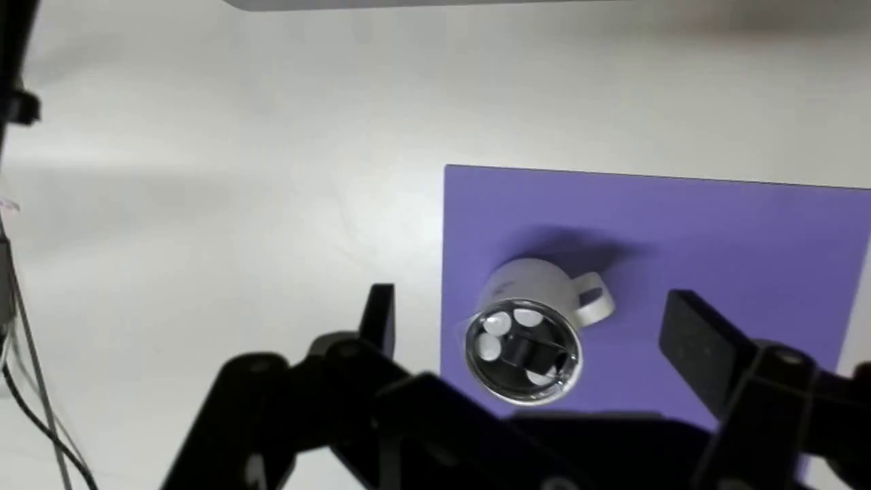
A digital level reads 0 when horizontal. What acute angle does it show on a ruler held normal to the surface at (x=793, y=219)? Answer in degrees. approx. 89°
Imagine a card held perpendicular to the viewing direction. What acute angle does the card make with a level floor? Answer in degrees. approx. 22°
